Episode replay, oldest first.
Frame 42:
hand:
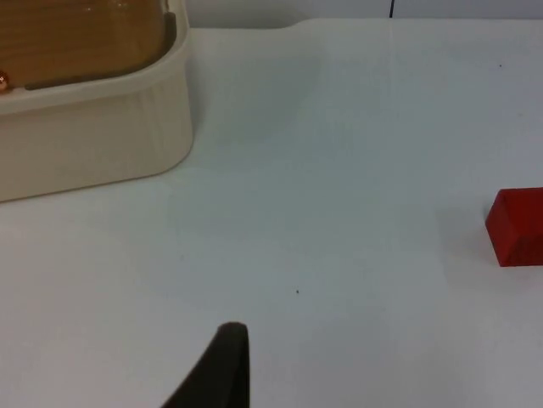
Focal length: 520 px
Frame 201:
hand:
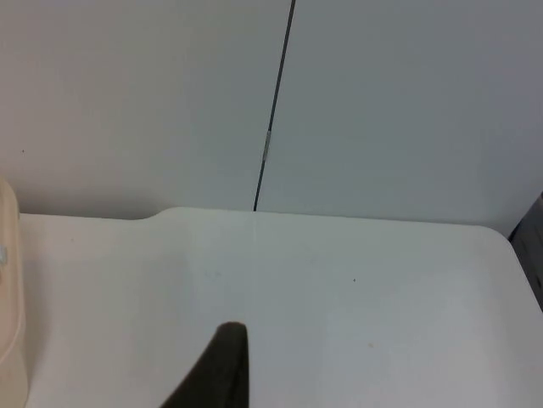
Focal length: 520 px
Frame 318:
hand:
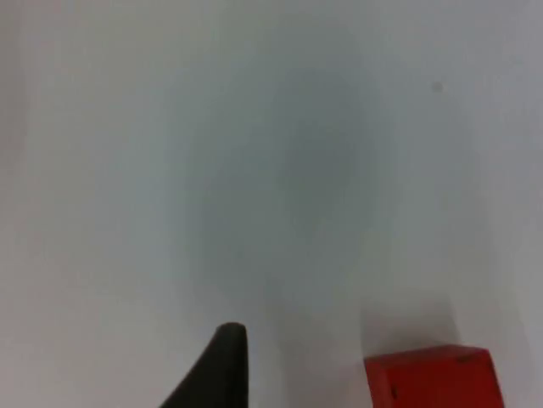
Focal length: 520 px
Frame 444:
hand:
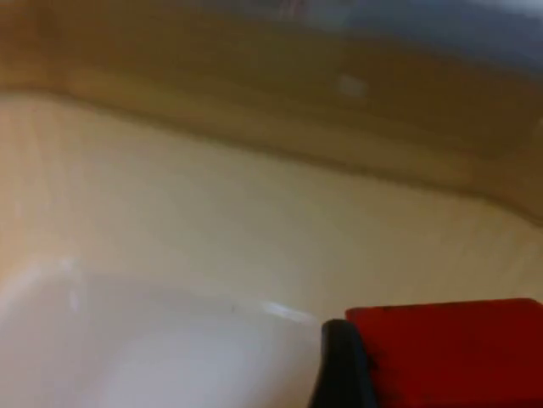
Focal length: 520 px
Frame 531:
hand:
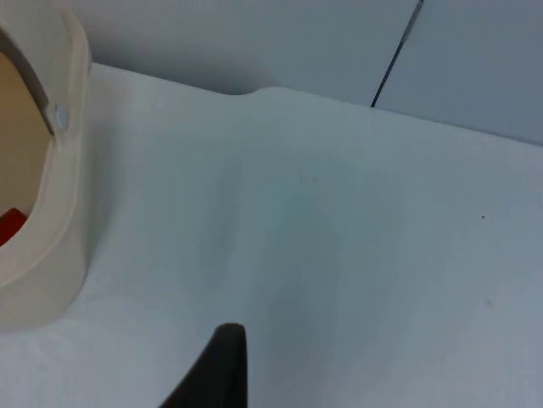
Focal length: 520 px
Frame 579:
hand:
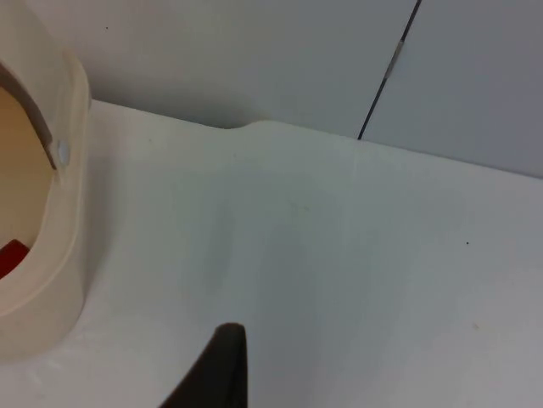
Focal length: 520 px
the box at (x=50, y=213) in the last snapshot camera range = 0.36 m
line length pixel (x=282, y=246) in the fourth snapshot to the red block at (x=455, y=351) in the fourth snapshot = 0.23 m
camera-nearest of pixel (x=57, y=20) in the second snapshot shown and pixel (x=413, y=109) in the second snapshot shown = pixel (x=57, y=20) in the second snapshot shown
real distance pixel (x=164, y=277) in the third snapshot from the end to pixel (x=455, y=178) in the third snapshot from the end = 0.21 m
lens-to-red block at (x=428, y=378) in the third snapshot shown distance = 0.24 m
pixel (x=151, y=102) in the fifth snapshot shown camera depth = 0.56 m
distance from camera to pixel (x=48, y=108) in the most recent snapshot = 0.35 m
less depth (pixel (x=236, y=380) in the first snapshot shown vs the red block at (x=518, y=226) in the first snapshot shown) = pixel (x=236, y=380) in the first snapshot shown
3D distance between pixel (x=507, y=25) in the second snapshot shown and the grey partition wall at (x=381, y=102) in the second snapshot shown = 0.15 m
